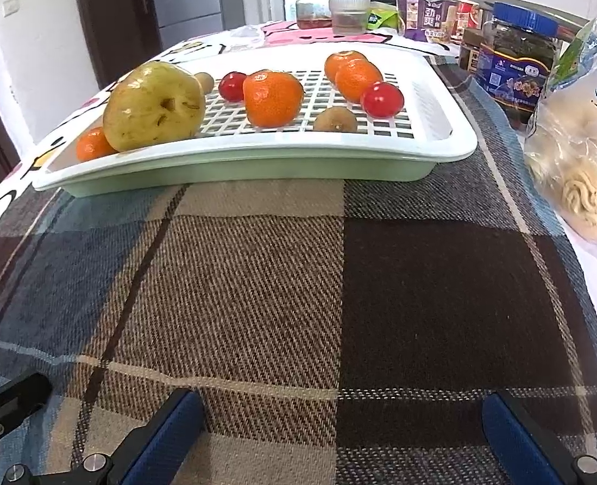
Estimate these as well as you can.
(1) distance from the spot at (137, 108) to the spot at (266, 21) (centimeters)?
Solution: 305 cm
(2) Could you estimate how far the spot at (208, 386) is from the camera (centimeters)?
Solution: 11 cm
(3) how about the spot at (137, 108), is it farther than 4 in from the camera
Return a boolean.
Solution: True
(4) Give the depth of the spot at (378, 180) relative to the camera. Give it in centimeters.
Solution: 19 cm
